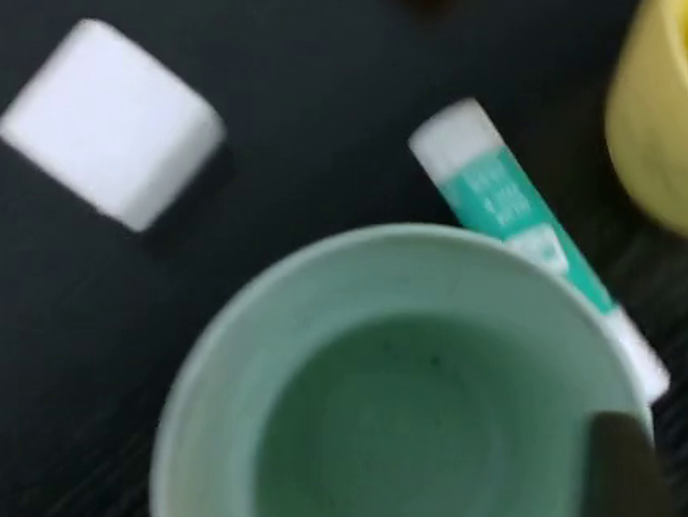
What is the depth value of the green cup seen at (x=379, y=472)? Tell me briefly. Measured from the camera, the green cup seen at (x=379, y=472) is 22.4 centimeters away.
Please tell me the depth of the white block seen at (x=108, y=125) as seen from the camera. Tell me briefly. The white block seen at (x=108, y=125) is at a depth of 24.0 centimeters.
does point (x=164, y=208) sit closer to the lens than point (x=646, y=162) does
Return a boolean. false
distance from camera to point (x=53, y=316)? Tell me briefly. From the viewpoint of this photo, point (x=53, y=316) is 25.8 centimeters away.
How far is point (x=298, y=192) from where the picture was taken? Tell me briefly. Looking through the camera, point (x=298, y=192) is about 26.3 centimeters away.
